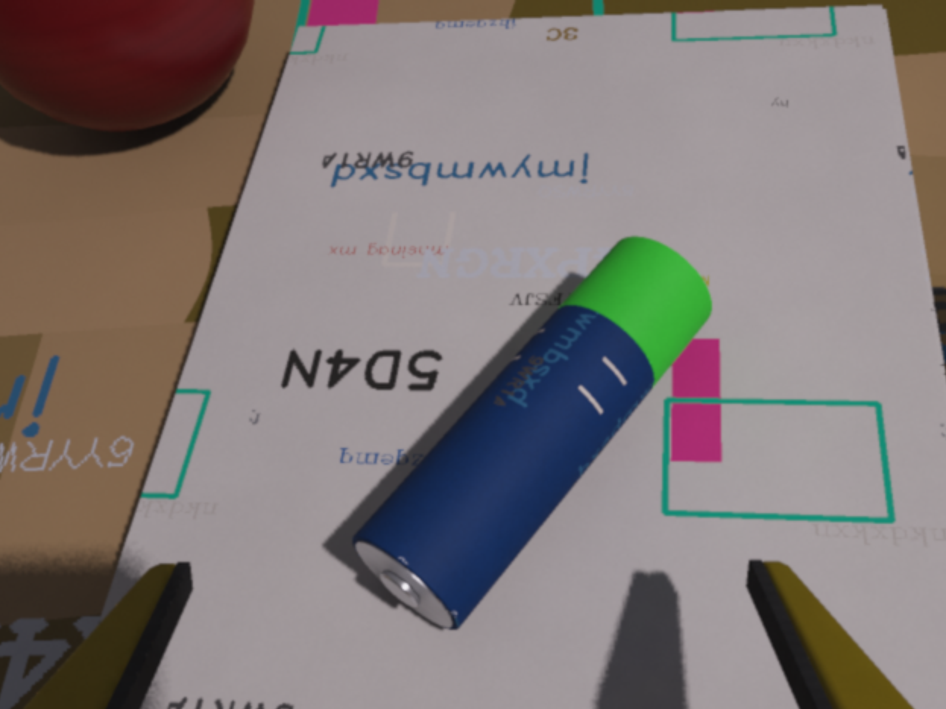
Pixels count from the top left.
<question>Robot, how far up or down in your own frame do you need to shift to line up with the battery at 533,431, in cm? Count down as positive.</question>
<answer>-0.8</answer>
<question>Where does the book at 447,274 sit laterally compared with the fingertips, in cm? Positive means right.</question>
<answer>-0.5</answer>
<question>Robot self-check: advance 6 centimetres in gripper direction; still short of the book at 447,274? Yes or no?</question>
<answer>yes</answer>
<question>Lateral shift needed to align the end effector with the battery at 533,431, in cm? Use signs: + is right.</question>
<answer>+0.9</answer>
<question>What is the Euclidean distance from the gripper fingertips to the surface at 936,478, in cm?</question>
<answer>8.1</answer>
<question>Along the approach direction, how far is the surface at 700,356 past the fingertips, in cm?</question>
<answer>5.7</answer>
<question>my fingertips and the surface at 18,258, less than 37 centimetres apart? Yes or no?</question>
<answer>yes</answer>
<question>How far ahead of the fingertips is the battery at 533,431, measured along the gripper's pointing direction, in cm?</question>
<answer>2.7</answer>
